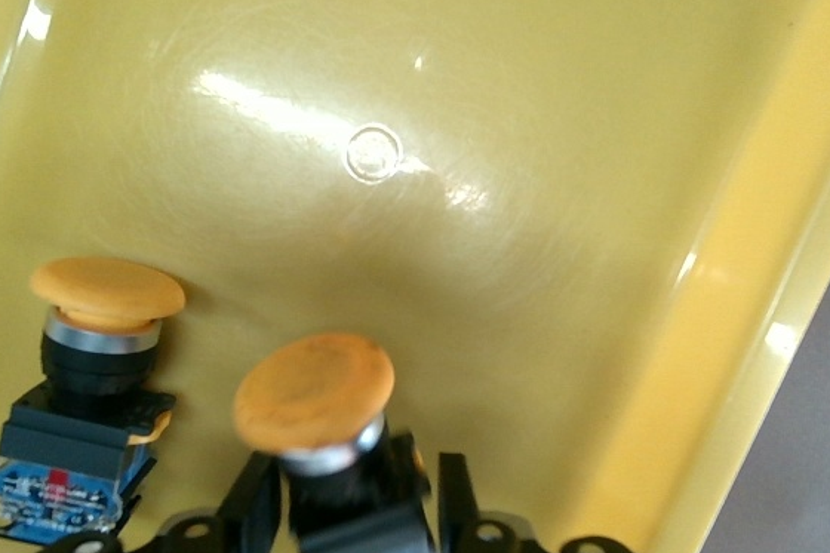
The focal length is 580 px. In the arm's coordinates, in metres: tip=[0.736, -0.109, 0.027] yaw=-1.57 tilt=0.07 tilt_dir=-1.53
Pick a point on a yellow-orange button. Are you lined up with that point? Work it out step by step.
Yellow-orange button: at (317, 392)
Going straight down, the gripper lands at: (361, 487)
Offset right in the picture ≈ -0.010 m
Offset up in the picture ≈ 0.035 m
Picture right, in the arm's axes = (cos(yaw), sin(yaw)) = (cos(-1.57), sin(-1.57)) = (0.001, -1.000)
Picture up, in the arm's axes = (-sin(yaw), cos(yaw)) = (1.000, 0.001)
Move = offset right * picture right + offset up * picture up = -0.010 * (0.001, -1.000) + 0.035 * (1.000, 0.001) = (0.035, 0.010) m
Target = tip + move = (0.736, -0.109) + (0.035, 0.010) = (0.771, -0.099) m
Distance to move = sqrt(0.035^2 + 0.010^2) = 0.036 m
Lined up (within 0.02 m)? 0.036 >= 0.02, so no
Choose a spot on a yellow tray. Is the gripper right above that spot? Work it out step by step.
Yellow tray: at (515, 98)
Going straight down, the gripper lands at: (361, 487)
Offset right in the picture ≈ 0.049 m
Offset up in the picture ≈ 0.112 m
Picture right, in the arm's axes = (cos(yaw), sin(yaw)) = (cos(-1.57), sin(-1.57)) = (0.001, -1.000)
Picture up, in the arm's axes = (-sin(yaw), cos(yaw)) = (1.000, 0.001)
Move = offset right * picture right + offset up * picture up = 0.049 * (0.001, -1.000) + 0.112 * (1.000, 0.001) = (0.112, -0.049) m
Target = tip + move = (0.736, -0.109) + (0.112, -0.049) = (0.848, -0.158) m
Distance to move = sqrt(0.112^2 + (-0.049)^2) = 0.122 m
Lined up (within 0.02 m)? 0.122 >= 0.02, so no
